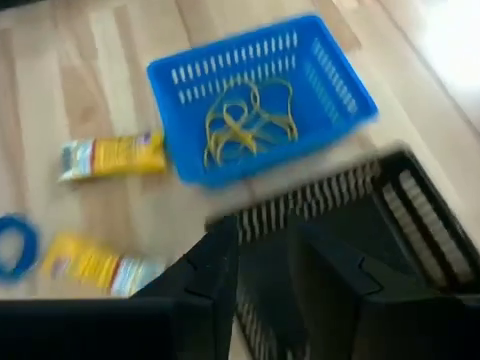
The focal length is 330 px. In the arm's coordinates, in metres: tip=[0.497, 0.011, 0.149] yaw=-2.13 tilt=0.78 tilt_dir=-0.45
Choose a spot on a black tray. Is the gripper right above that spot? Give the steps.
Black tray: at (390, 230)
Going straight down, the gripper lands at: (273, 281)
Error right in the image ~ 0.094 m
Error up in the image ~ 0.038 m
Image right, in the arm's axes = (cos(yaw), sin(yaw)) = (cos(-2.13), sin(-2.13)) = (-0.531, -0.848)
Image up, in the arm's axes = (-sin(yaw), cos(yaw)) = (0.848, -0.531)
Move = error right * image right + error up * image up = 0.094 * (-0.531, -0.848) + 0.038 * (0.848, -0.531) = (-0.018, -0.100) m
New position = tip + move = (0.497, 0.011) + (-0.018, -0.100) = (0.479, -0.089) m
Length of the move = sqrt((-0.018)**2 + (-0.100)**2) = 0.102 m
Lined up (within 0.02 m)? 0.102 >= 0.02, so no
